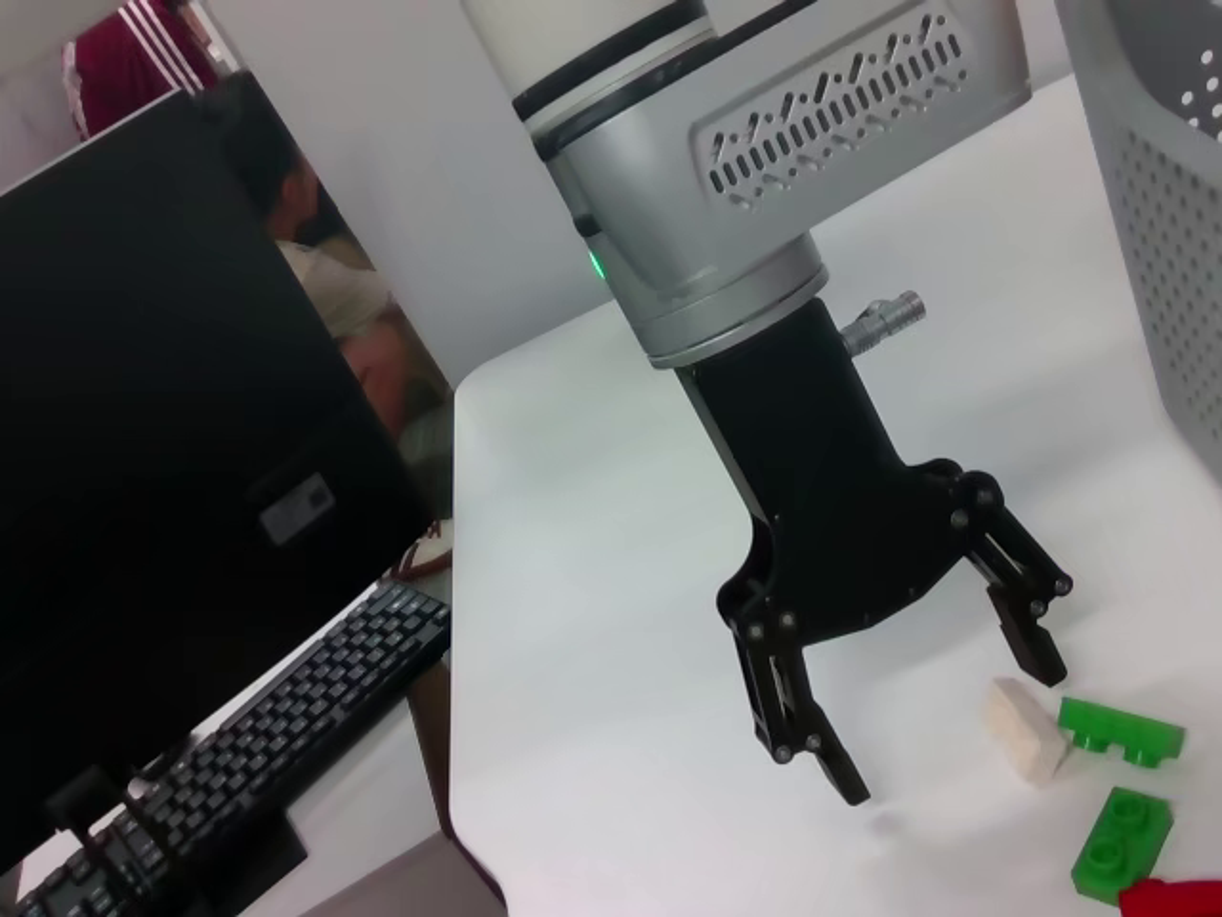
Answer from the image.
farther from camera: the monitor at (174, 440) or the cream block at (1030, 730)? My answer is the monitor.
